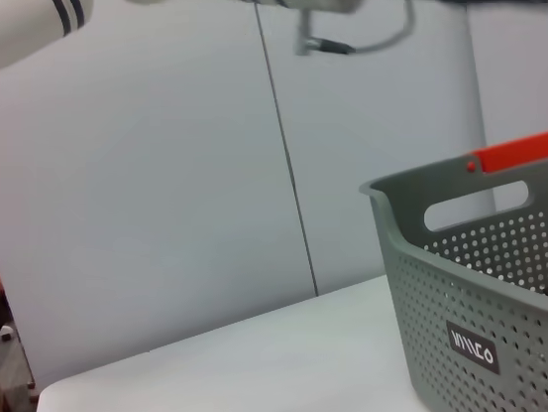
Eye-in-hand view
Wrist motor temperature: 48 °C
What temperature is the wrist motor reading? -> The wrist motor is reading 48 °C.
i need the depth for the spot at x=224, y=72 -> 787 millimetres
Depth reading at the bin at x=494, y=299? -> 344 millimetres
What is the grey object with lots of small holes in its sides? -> It is a plastic basket.
Compute the depth of the spot at x=135, y=201 in camera coordinates. -> 784 millimetres
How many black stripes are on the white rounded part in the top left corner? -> Two stripes.
Need to know the nearer one: the spot at x=463, y=150 or the spot at x=151, y=25. -> The spot at x=151, y=25
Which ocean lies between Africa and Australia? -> The Indian Ocean lies between Africa and Australia.
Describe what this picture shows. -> A grey plastic basket with a red handle sits on a white table in front of pale panels, with blurry parts of some equipment along the top.
